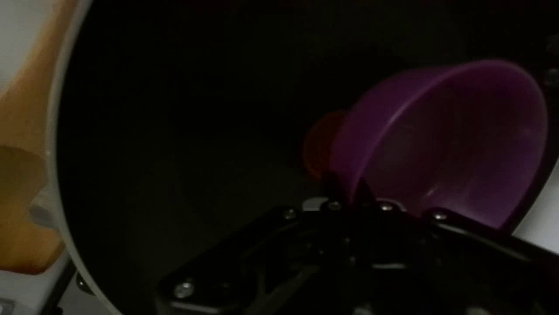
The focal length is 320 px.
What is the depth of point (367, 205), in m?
0.134
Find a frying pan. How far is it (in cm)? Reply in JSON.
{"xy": [198, 83], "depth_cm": 14.8}
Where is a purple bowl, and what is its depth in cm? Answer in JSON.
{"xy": [441, 136], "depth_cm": 20.0}
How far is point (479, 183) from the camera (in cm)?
19.9
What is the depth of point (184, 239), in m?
0.180
